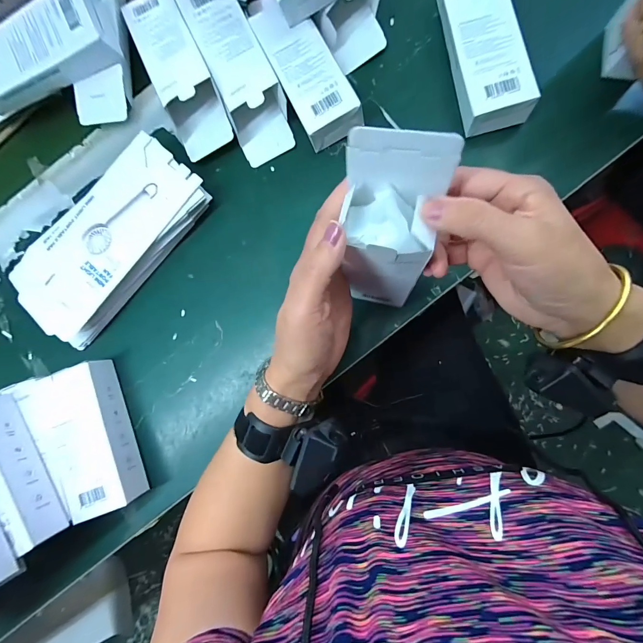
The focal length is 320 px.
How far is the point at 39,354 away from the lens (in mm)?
429

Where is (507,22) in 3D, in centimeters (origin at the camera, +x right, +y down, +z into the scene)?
(19.5, -31.3, 33.1)

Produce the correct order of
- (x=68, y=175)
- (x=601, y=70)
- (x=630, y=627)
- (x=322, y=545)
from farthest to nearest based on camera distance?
(x=68, y=175) > (x=601, y=70) > (x=322, y=545) > (x=630, y=627)

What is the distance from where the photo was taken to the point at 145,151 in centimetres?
37.9

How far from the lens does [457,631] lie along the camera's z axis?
14.9 cm

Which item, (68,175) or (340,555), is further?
(68,175)

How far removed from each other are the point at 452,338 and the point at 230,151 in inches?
15.63

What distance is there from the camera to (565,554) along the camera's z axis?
0.177 meters

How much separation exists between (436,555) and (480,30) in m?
0.478

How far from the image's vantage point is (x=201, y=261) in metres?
0.402

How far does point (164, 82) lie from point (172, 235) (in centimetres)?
17.3

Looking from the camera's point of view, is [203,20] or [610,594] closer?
[610,594]

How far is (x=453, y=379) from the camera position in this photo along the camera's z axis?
0.476m

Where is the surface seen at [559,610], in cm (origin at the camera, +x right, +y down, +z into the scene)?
(11.8, 14.3, 15.7)

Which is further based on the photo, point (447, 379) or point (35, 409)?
point (447, 379)

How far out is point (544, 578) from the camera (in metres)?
0.173

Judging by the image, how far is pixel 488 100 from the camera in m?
0.329

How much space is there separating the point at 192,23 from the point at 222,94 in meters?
0.098

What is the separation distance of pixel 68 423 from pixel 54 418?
0.049 ft

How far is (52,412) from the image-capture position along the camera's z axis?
1.217ft

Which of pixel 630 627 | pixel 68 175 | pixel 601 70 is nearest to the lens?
pixel 630 627

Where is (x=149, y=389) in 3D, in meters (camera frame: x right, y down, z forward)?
(-0.206, 0.082, 0.399)

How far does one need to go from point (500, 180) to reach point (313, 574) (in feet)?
0.882
